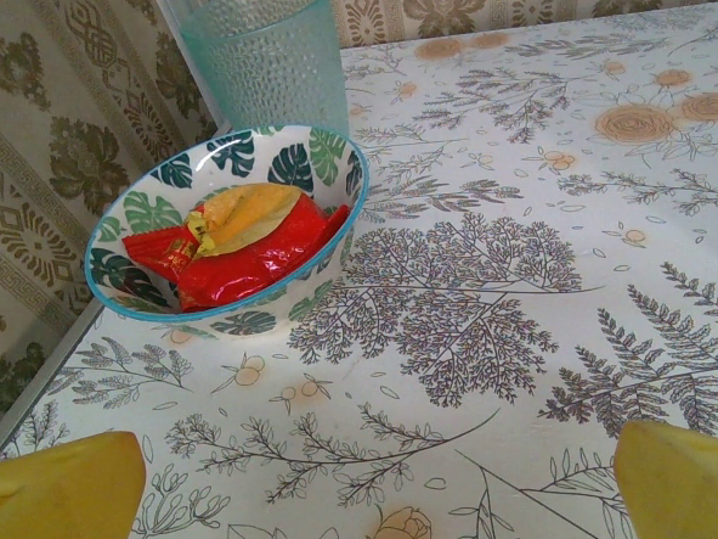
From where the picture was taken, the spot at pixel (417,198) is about 26.2 cm away.
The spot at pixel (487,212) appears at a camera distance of 24.2 cm.
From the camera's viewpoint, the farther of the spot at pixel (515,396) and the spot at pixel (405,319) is the spot at pixel (405,319).
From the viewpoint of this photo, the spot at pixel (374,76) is 37.9 cm away.
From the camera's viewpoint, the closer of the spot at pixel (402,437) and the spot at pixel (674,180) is the spot at pixel (402,437).
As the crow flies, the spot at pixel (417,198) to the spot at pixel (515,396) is 12.7 cm.
